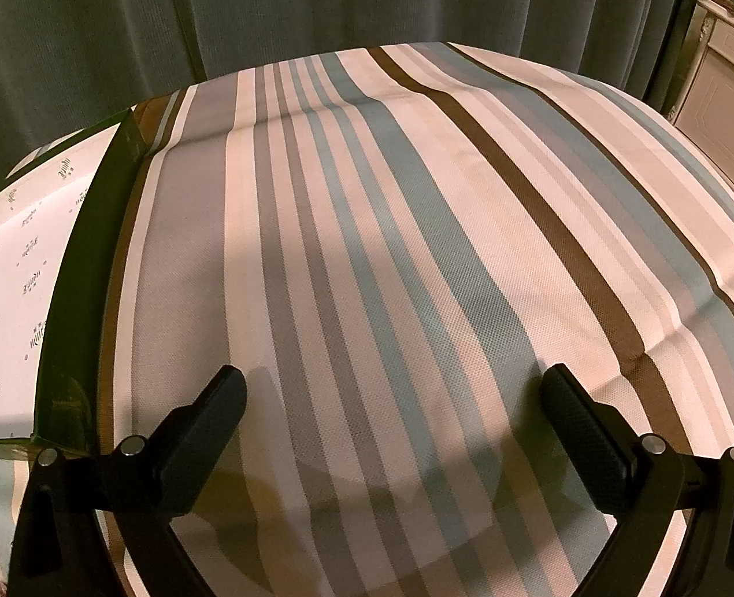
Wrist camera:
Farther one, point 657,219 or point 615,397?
point 657,219
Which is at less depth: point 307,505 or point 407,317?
point 307,505
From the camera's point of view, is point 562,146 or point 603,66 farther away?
point 603,66
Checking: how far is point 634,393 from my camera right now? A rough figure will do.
4 inches
